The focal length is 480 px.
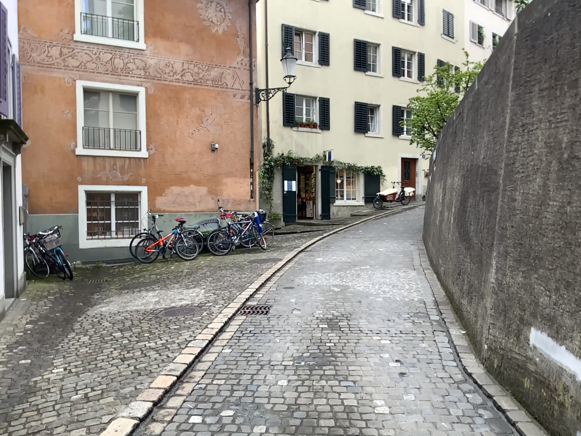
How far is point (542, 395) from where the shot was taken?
294cm

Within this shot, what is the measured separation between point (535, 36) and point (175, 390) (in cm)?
367

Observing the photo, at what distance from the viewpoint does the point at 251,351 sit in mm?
4316

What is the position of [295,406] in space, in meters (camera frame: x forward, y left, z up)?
(3.24, -0.06, -1.26)

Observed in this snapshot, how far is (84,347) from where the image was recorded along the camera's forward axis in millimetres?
4559

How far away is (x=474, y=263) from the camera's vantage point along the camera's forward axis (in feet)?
14.7

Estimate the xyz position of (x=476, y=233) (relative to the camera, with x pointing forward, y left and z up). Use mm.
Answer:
(4508, -1783, -146)

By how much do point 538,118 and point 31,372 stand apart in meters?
4.34

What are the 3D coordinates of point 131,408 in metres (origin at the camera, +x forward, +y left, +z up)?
(3.18, 1.01, -1.25)

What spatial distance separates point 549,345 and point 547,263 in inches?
19.8

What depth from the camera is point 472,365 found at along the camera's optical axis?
3.87m

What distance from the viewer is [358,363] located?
4.02m

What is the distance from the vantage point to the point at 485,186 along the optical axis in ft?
14.4

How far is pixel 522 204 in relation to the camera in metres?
3.45

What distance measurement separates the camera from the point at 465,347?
4.24 metres

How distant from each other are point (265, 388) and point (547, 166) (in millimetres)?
2471
